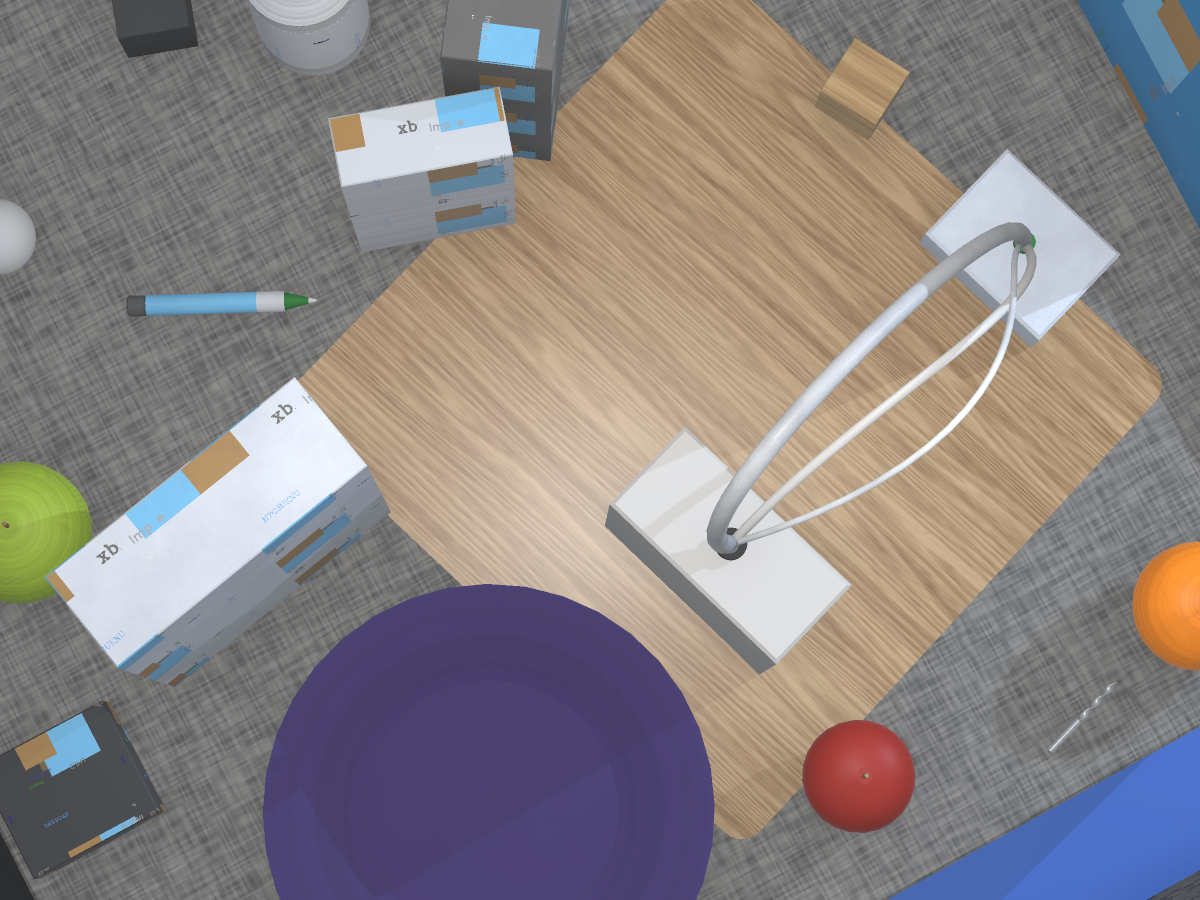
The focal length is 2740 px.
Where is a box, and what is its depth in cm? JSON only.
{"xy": [426, 169], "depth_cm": 144.8}
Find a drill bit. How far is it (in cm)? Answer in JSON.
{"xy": [1078, 721], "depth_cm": 158.7}
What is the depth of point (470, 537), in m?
1.597
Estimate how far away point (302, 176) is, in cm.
162.4
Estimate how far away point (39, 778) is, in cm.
154.4
